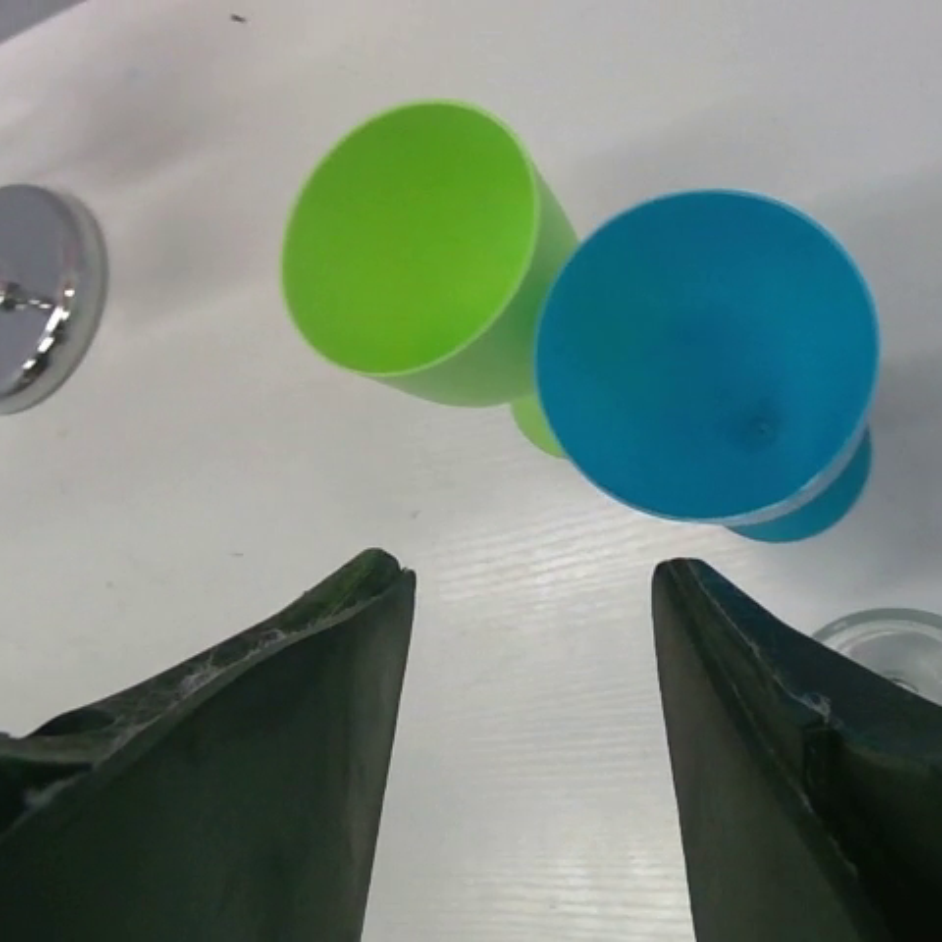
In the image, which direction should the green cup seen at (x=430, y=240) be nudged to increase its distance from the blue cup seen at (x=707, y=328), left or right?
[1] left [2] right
1
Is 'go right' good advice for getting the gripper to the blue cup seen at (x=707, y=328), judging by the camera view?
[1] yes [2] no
1
